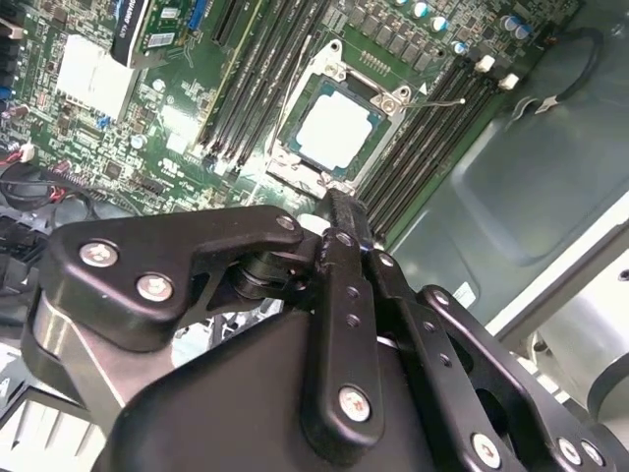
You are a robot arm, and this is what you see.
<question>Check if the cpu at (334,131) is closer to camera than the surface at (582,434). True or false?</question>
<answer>false</answer>
